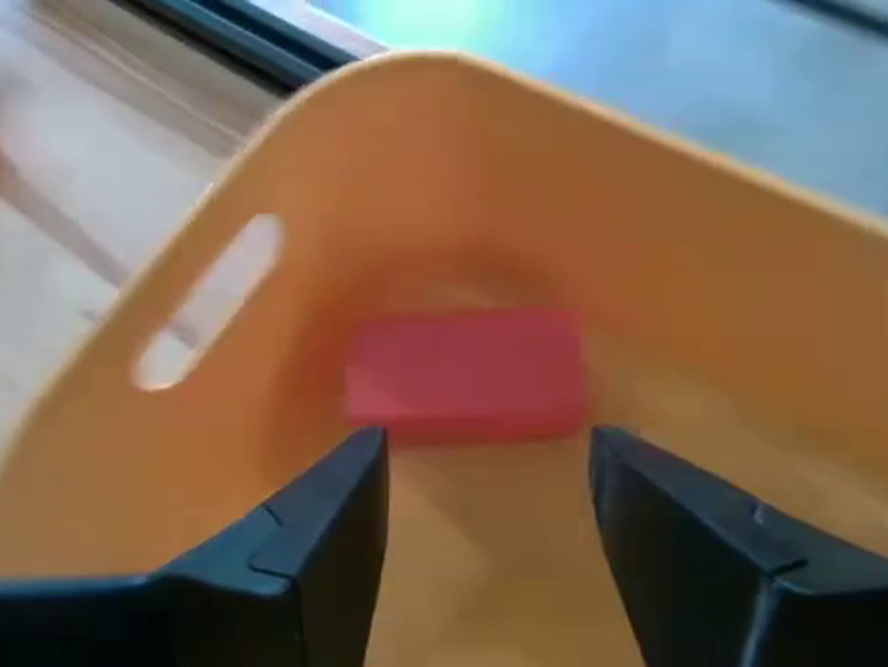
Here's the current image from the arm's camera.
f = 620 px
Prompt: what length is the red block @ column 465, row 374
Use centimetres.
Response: 5.9 centimetres

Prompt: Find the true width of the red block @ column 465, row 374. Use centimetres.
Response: 3.2 centimetres

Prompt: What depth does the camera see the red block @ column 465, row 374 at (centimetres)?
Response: 15.6 centimetres

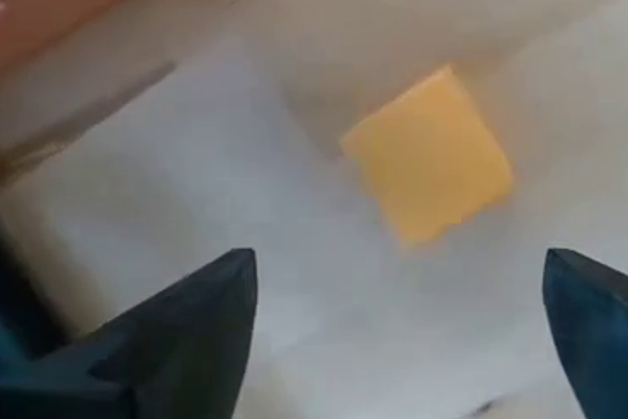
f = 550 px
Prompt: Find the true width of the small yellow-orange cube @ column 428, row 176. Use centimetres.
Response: 3.0 centimetres

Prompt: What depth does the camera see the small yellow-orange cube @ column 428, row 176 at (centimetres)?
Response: 12.7 centimetres

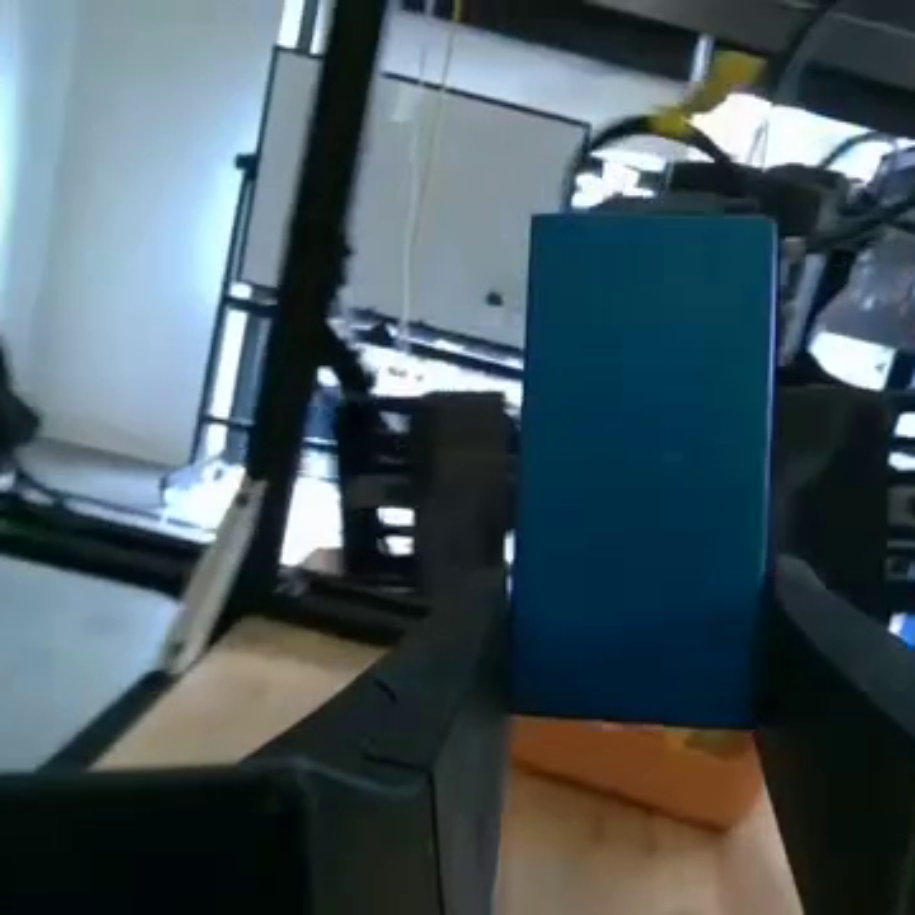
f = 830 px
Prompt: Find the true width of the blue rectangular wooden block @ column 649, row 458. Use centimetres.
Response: 2.8 centimetres

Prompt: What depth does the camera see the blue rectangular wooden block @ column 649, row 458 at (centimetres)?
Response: 9.4 centimetres

